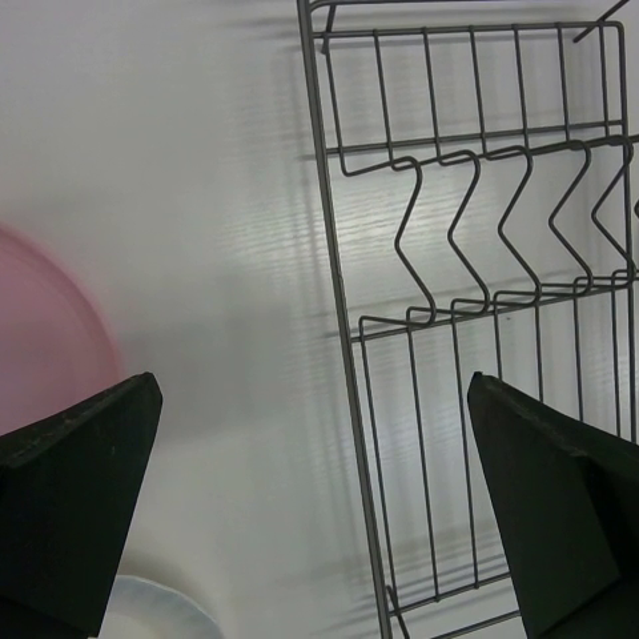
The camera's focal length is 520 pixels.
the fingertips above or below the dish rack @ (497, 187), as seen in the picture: below
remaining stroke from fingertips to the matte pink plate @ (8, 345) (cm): 9.1
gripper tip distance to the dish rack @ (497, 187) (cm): 24.7
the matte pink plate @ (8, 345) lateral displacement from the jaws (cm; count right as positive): -17.1
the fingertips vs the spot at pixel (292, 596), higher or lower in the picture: higher
